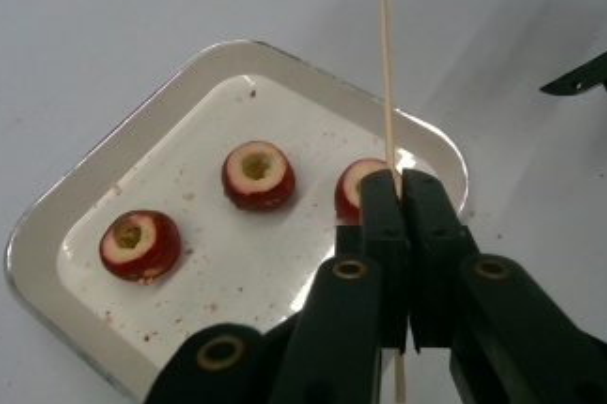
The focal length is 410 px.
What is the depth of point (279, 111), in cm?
20.8
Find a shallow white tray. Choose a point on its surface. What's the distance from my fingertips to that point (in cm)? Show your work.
Where the fingertips would meet: pixel (390, 207), depth ≈ 11.4 cm
Shallow white tray: pixel (245, 93), depth ≈ 21.3 cm
Ahead = object depth - fingertip depth = 21.3 - 11.4 = 9.9 cm
Right of the fingertips ≈ -6.7 cm
Down from the fingertips ≈ -5.3 cm
Straight-line distance = sqrt(ahead^2 + right^2 + down^2) = sqrt(9.9^2 + (-6.7)^2 + (-5.3)^2) = 13.1 cm
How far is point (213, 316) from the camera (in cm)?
16.2
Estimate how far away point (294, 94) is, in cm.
21.2
